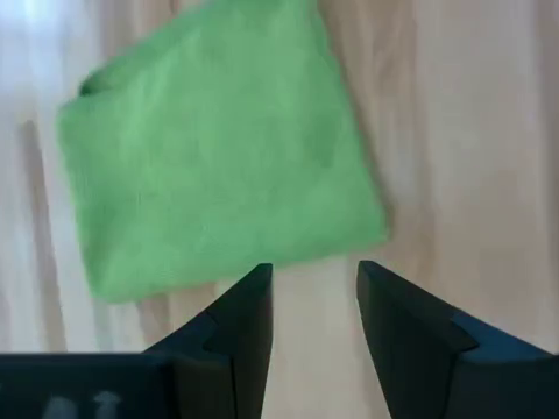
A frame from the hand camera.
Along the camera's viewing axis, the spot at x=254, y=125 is 229 mm out.
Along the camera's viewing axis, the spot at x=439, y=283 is 186 mm out.
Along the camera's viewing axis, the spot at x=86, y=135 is 296 mm out.
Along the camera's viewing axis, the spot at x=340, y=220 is 206 mm out.
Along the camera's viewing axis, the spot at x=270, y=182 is 226 mm out.
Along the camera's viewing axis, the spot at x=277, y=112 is 221 mm out.
